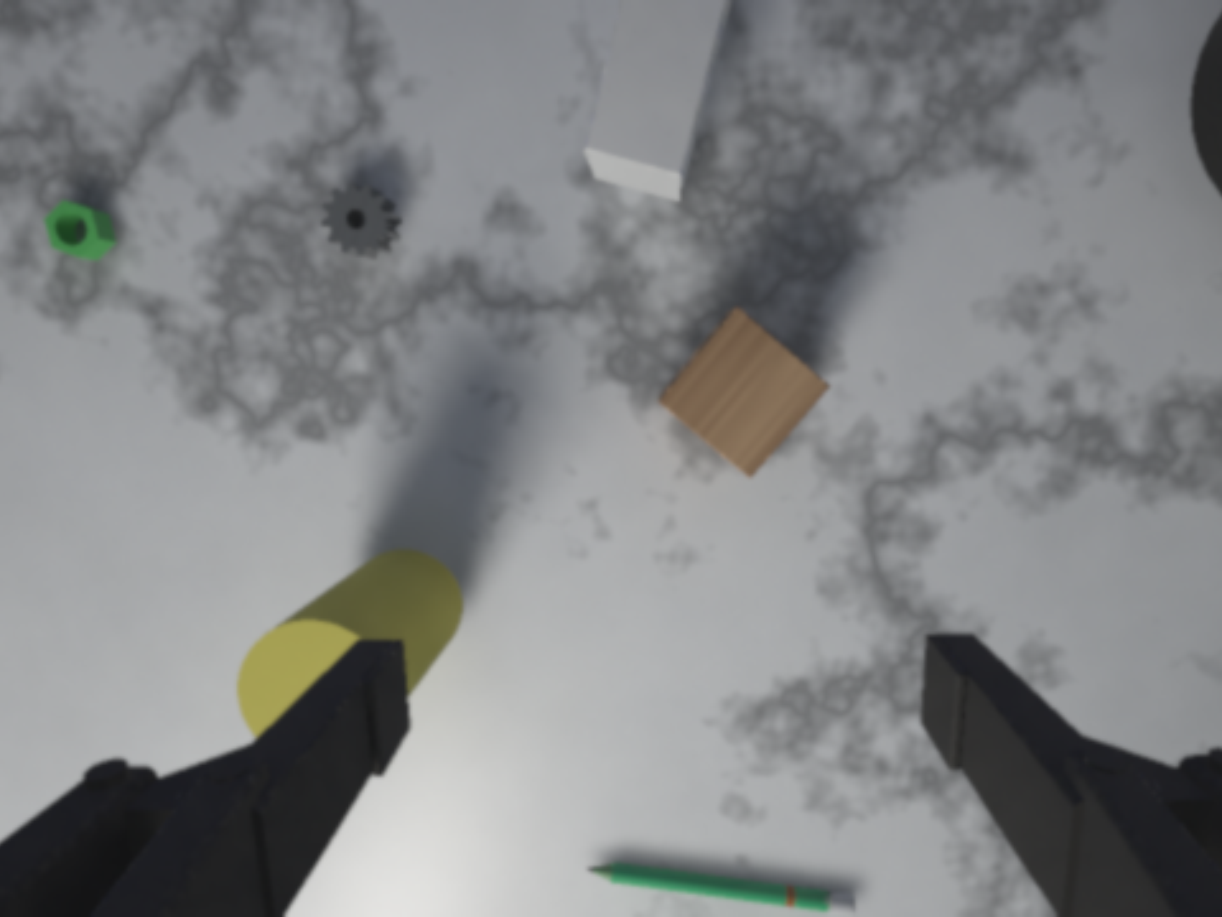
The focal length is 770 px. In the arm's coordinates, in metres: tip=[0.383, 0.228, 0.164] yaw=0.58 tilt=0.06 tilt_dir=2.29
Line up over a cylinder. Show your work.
Cylinder: at (344, 615)
Where the gripper would land: (665, 518)
Offset right in the picture ≈ -0.087 m
Offset up in the picture ≈ -0.012 m
Picture right, in the arm's axes = (cos(yaw), sin(yaw)) = (cos(0.58), sin(0.58)) = (0.836, 0.548)
Picture up, in the arm's axes = (-sin(yaw), cos(yaw)) = (-0.548, 0.836)
Move = offset right · picture right + offset up · picture up = -0.087 · (0.836, 0.548) + (-0.012) · (-0.548, 0.836) = (-0.066, -0.058) m
Target = tip + move = (0.383, 0.228) + (-0.066, -0.058) = (0.317, 0.170) m
Length of the move = √((-0.066)² + (-0.058)²) = 0.088 m
Lined up before moving (within 0.02 m)? 0.088 ≥ 0.02, so no
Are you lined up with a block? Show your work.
Block: at (742, 390)
Where the gripper would land: (665, 518)
Offset right in the picture ≈ 0.023 m
Offset up in the picture ≈ 0.046 m
Picture right, in the arm's axes = (cos(yaw), sin(yaw)) = (cos(0.58), sin(0.58)) = (0.836, 0.548)
Picture up, in the arm's axes = (-sin(yaw), cos(yaw)) = (-0.548, 0.836)
Move = offset right · picture right + offset up · picture up = 0.023 · (0.836, 0.548) + 0.046 · (-0.548, 0.836) = (-0.006, 0.051) m
Target = tip + move = (0.383, 0.228) + (-0.006, 0.051) = (0.377, 0.279) m
Length of the move = √((-0.006)² + 0.051²) = 0.051 m
Lined up (within 0.02 m)? 0.051 ≥ 0.02, so no
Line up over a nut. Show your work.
Nut: at (67, 225)
Where the gripper would land: (665, 518)
Offset right in the picture ≈ -0.197 m
Offset up in the picture ≈ 0.100 m
Picture right, in the arm's axes = (cos(yaw), sin(yaw)) = (cos(0.58), sin(0.58)) = (0.836, 0.548)
Picture up, in the arm's axes = (-sin(yaw), cos(yaw)) = (-0.548, 0.836)
Move = offset right · picture right + offset up · picture up = -0.197 · (0.836, 0.548) + 0.100 · (-0.548, 0.836) = (-0.219, -0.024) m
Target = tip + move = (0.383, 0.228) + (-0.219, -0.024) = (0.164, 0.204) m
Length of the move = √((-0.219)² + (-0.024)²) = 0.220 m
Lined up before moving (within 0.02 m)? 0.220 ≥ 0.02, so no
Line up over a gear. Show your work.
Gear: at (350, 217)
Where the gripper would land: (665, 518)
Offset right in the picture ≈ -0.101 m
Offset up in the picture ≈ 0.101 m
Picture right, in the arm's axes = (cos(yaw), sin(yaw)) = (cos(0.58), sin(0.58)) = (0.836, 0.548)
Picture up, in the arm's axes = (-sin(yaw), cos(yaw)) = (-0.548, 0.836)
Move = offset right · picture right + offset up · picture up = -0.101 · (0.836, 0.548) + 0.101 · (-0.548, 0.836) = (-0.140, 0.029) m
Target = tip + move = (0.383, 0.228) + (-0.140, 0.029) = (0.243, 0.257) m
Length of the move = √((-0.140)² + 0.029²) = 0.143 m
Lined up before moving (within 0.02 m)? 0.143 ≥ 0.02, so no
